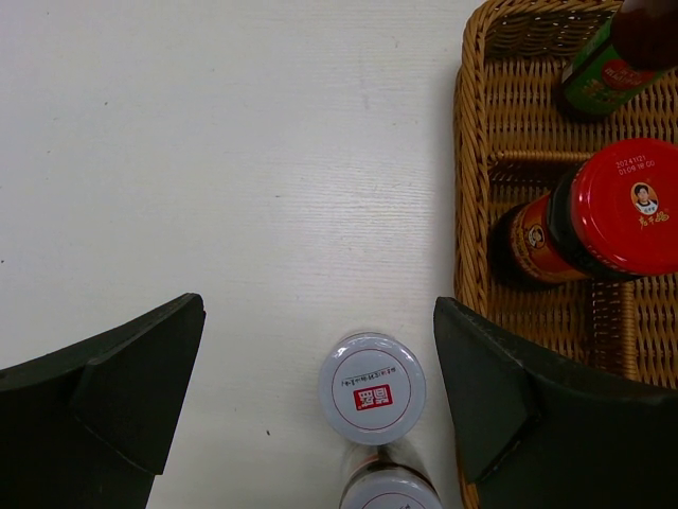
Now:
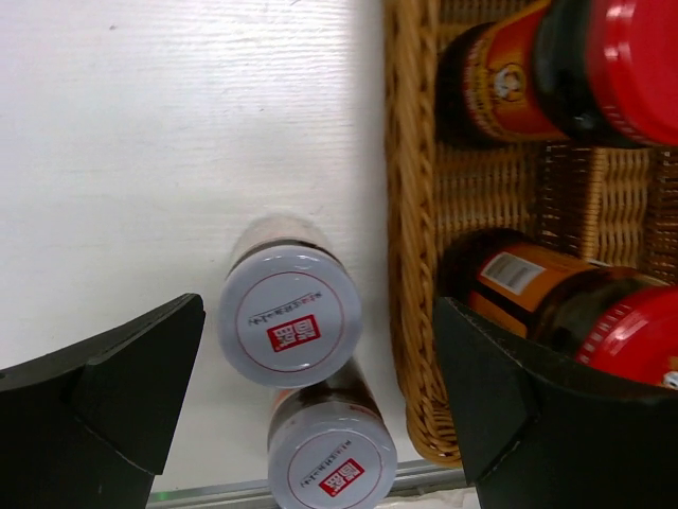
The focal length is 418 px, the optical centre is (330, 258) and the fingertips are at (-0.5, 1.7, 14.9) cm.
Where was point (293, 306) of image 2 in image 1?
[374, 375]
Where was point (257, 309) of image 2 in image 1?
[349, 374]
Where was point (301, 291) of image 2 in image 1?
[381, 364]
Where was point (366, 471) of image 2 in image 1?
out of view
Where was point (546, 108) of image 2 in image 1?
[560, 253]
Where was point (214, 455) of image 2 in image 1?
out of view
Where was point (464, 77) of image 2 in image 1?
[510, 235]
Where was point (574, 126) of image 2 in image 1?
[581, 265]
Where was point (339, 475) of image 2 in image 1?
out of view
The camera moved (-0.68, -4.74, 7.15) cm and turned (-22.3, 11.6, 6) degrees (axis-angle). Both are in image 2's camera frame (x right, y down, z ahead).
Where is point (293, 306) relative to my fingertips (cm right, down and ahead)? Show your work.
Same point in image 1: (374, 375)
Lens distortion: small
With the camera's turn undone = (374, 375) rotated by (22.3, -11.6, -6) degrees = (291, 208)
Disparity in y = 208 − 306 = -98 px
Pixels from centre = 208 − 258 = -50 px
Depth = (focal length × move down − pixels from centre × move ahead) ÷ disparity = (418 × (-4.74) − (-50) × 7.15) ÷ (-98) = (-1981.32 − (-357.5)) ÷ (-98) = -1623.82 ÷ (-98) = 16.6 cm
Right of the camera = (x − centre x) × depth ÷ focal length = (293 − 330) × 16.6 ÷ 418 = -1.5 cm
Down from the camera = (y − centre y) × depth ÷ focal length = (306 − 258) × 16.6 ÷ 418 = 1.9 cm
From the fingertips = (right, down, depth) − fingertips = (-1.5, 1.9, 16.6) − (-0.5, 1.7, 14.9) = (-1.0, 0.2, 1.7) cm
Between the fingers? maybe
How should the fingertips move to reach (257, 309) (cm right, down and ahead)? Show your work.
Same point in image 1: (349, 374)
Lens distortion: small
With the camera's turn undone = (349, 374) rotated by (22.3, -11.6, -6) degrees = (267, 210)
Disparity in y = 210 − 309 = -99 px
Pixels from centre = 210 − 258 = -48 px
Depth = (focal length × move down − pixels from centre × move ahead) ÷ disparity = (418 × (-4.74) − (-48) × 7.15) ÷ (-99) = (-1981.32 − (-343.2)) ÷ (-99) = -1638.12 ÷ (-99) = 16.5 cm
Right of the camera = (x − centre x) × depth ÷ focal length = (257 − 330) × 16.5 ÷ 418 = -2.9 cm
Down from the camera = (y − centre y) × depth ÷ focal length = (309 − 258) × 16.5 ÷ 418 = 2.0 cm
From the fingertips = (right, down, depth) − fingertips = (-2.9, 2.0, 16.5) − (-0.5, 1.7, 14.9) = (-2.4, 0.3, 1.6) cm
Between the fingers? maybe
